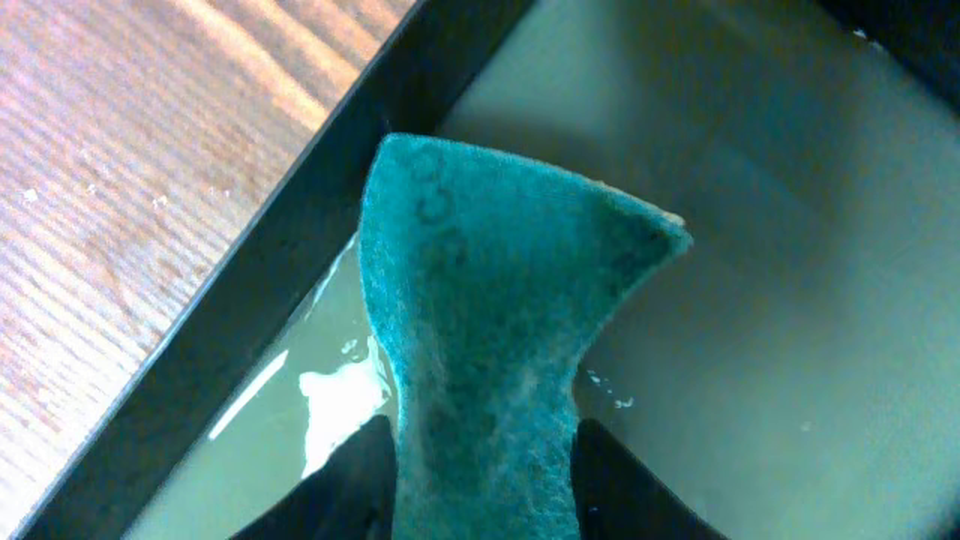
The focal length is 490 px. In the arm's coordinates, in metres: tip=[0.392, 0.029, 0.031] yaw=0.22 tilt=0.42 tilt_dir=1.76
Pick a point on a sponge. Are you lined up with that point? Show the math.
Sponge: at (495, 302)
Going straight down, the gripper lands at: (479, 443)
Offset right in the picture ≈ 0.002 m
Offset up in the picture ≈ 0.028 m
Picture right, in the arm's axes = (cos(yaw), sin(yaw)) = (cos(0.22), sin(0.22)) = (0.976, 0.218)
Picture up, in the arm's axes = (-sin(yaw), cos(yaw)) = (-0.218, 0.976)
Move = offset right * picture right + offset up * picture up = 0.002 * (0.976, 0.218) + 0.028 * (-0.218, 0.976) = (-0.004, 0.028) m
New position = tip + move = (0.392, 0.029) + (-0.004, 0.028) = (0.388, 0.057) m
Length of the move = sqrt((-0.004)^2 + 0.028^2) = 0.028 m
Lined up (within 0.02 m)? 0.028 >= 0.02, so no
